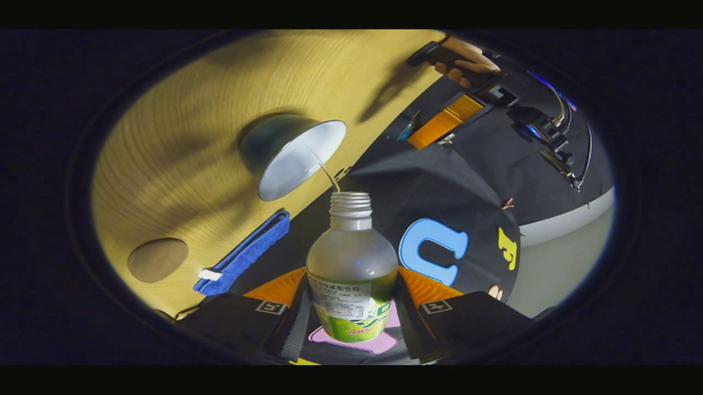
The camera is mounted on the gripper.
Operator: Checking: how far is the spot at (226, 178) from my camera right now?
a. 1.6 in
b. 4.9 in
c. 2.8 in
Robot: b. 4.9 in
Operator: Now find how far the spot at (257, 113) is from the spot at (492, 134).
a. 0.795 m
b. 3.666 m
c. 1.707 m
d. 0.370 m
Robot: a. 0.795 m
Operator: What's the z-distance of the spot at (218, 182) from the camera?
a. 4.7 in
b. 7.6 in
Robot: a. 4.7 in
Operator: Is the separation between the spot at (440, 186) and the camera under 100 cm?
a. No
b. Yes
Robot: b. Yes
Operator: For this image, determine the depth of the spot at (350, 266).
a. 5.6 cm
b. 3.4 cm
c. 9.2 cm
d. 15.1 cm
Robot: c. 9.2 cm
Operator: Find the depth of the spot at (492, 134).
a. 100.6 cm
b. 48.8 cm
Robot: b. 48.8 cm
